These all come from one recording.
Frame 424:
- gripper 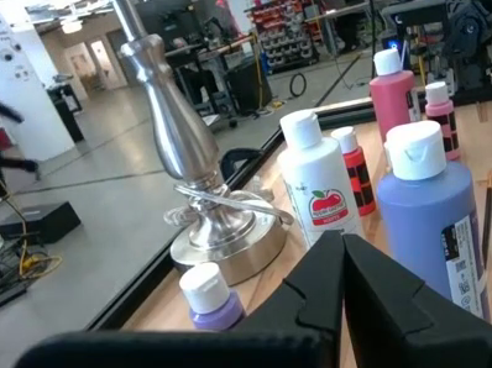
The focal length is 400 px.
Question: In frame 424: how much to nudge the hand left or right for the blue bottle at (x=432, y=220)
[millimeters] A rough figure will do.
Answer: Right: 55 millimetres.

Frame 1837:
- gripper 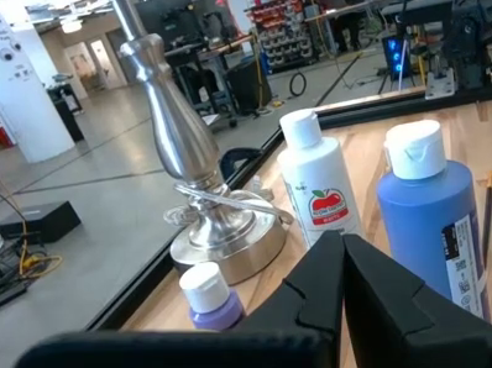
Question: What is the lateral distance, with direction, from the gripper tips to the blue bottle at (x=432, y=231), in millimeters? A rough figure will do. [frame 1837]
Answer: Right: 56 millimetres.

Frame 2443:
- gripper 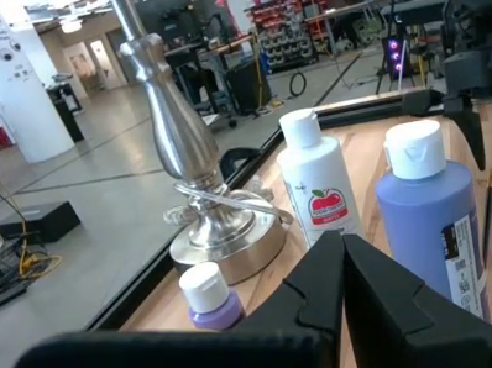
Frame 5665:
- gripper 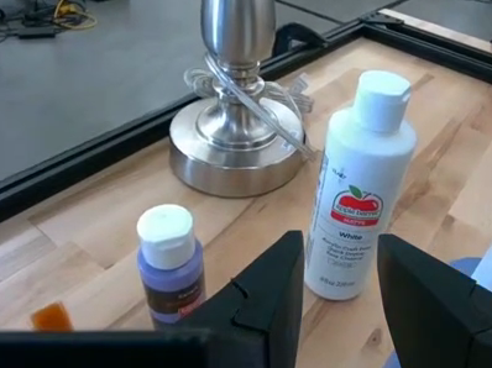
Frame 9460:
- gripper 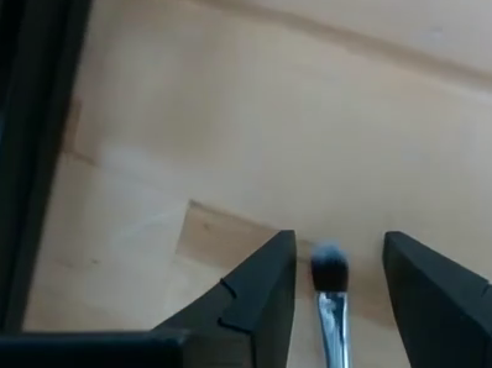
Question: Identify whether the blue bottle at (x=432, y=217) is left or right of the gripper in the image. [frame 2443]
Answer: Right.

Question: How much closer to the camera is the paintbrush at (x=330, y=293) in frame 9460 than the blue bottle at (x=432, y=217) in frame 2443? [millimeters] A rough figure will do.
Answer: 96 millimetres.

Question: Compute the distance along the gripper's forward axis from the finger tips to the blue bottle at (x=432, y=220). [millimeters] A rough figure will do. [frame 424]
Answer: Around 91 millimetres.

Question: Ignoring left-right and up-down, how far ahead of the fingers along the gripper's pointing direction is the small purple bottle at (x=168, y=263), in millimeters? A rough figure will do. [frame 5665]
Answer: Around 76 millimetres.

